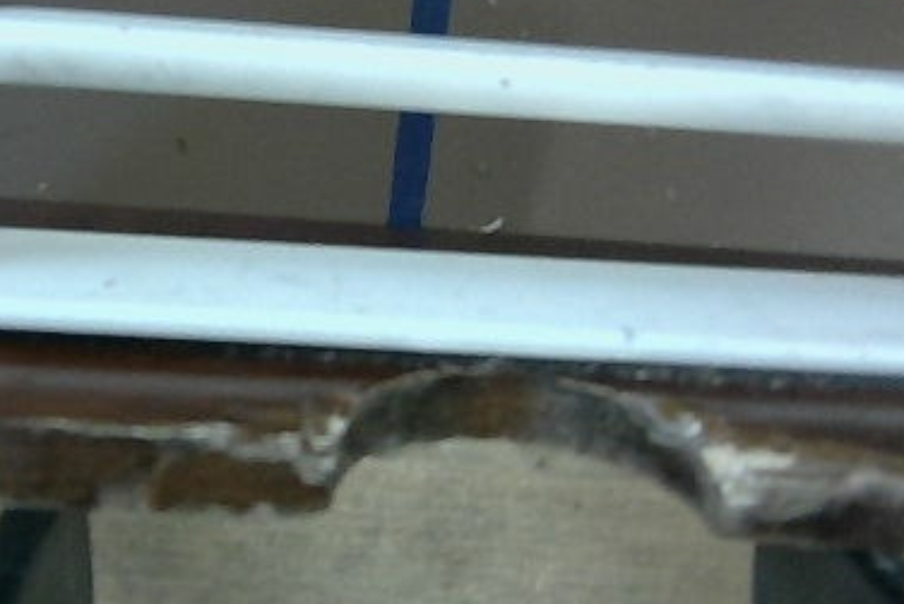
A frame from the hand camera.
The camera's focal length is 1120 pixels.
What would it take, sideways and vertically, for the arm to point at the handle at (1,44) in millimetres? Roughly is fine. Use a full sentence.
The end effector points straight at the handle at (1,44) after shifting 43 millimeters left and 63 millimeters up.
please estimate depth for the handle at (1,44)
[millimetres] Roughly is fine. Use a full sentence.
Relative to the camera, the handle at (1,44) sits at a depth of 106 millimeters.
